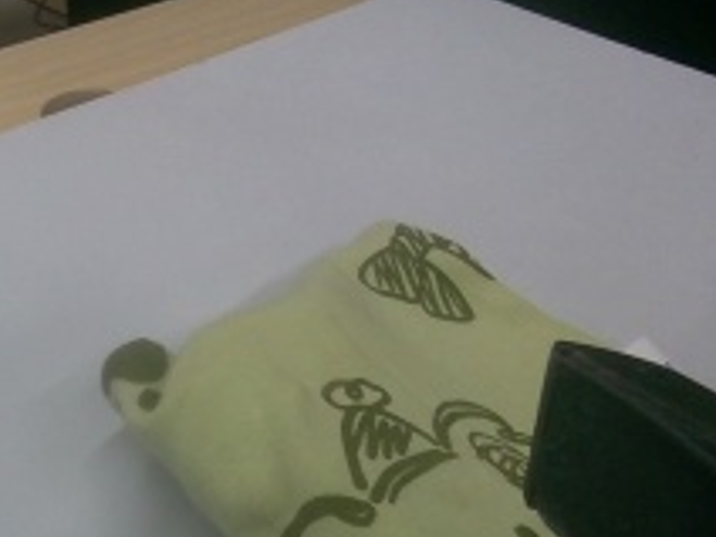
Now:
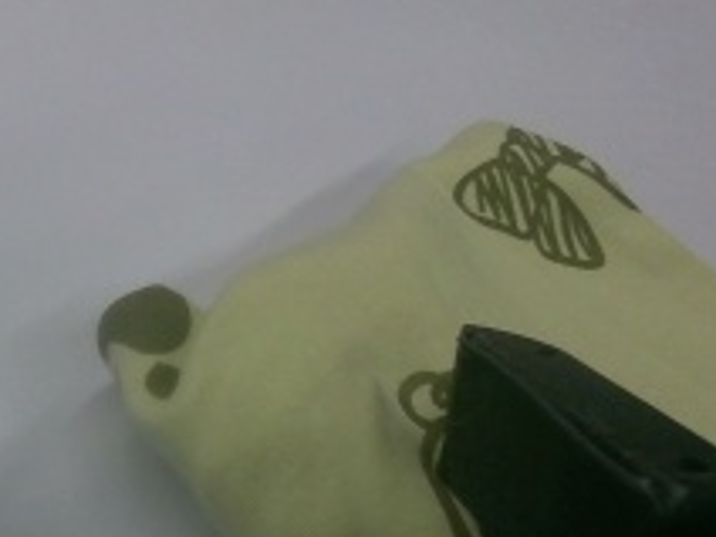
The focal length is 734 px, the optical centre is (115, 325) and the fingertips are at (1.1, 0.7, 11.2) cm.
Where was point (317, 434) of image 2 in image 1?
[258, 422]
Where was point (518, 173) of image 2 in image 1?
[404, 257]
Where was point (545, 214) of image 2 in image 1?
[426, 285]
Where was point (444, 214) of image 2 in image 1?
[352, 288]
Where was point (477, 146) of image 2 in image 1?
[375, 239]
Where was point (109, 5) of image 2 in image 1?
[99, 155]
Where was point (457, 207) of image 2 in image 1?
[361, 283]
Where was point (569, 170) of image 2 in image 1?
[441, 253]
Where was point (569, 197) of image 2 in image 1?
[443, 272]
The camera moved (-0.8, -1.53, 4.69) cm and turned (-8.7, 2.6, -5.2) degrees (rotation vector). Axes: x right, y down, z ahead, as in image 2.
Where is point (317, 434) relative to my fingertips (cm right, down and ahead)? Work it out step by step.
In image 1: (258, 422)
Lens distortion: small
Without the rotation = (258, 422) rotated by (8.7, -2.6, 5.2) degrees = (218, 321)
Parallax in y = 321 − 434 = -113 px
Pixels from centre = 321 − 325 = -4 px
Depth = (focal length × move down − pixels from centre × move ahead) / parallax = (734 × (-1.53) − (-4) × 4.69) / (-113) = (-1123.02 − (-18.76)) / (-113) = -1104.26 / (-113) = 9.8 cm
Right of the camera = (x − centre x) × depth / focal length = (317 − 115) × 9.8 / 734 = 2.7 cm
Down from the camera = (y − centre y) × depth / focal length = (434 − 325) × 9.8 / 734 = 1.5 cm
Offset = (right, down, depth) − fingertips = (2.7, 1.5, 9.8) − (1.1, 0.7, 11.2) = (1.6, 0.8, -1.4) cm
Is that point where the fingertips would close? yes
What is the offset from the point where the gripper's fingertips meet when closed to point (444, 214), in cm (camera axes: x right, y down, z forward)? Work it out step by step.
In image 1: (352, 288)
Lens distortion: small
Without the rotation = (352, 288) rotated by (8.7, -2.6, 5.2) degrees = (327, 196)
Parallax in x = 327 − 444 = -117 px
Pixels from centre = 327 − 115 = 212 px
Depth = (focal length × move right − pixels from centre × move ahead) / parallax = (734 × (-0.8) − 212 × 4.69) / (-117) = (-587.2 − 994.28) / (-117) = -1581.48 / (-117) = 13.5 cm
Right of the camera = (x − centre x) × depth / focal length = (444 − 115) × 13.5 / 734 = 6.1 cm
Down from the camera = (y − centre y) × depth / focal length = (214 − 325) × 13.5 / 734 = -2.0 cm
Offset = (right, down, depth) − fingertips = (6.1, -2.0, 13.5) − (1.1, 0.7, 11.2) = (5.0, -2.7, 2.3) cm
Is that point where the fingertips would close? no
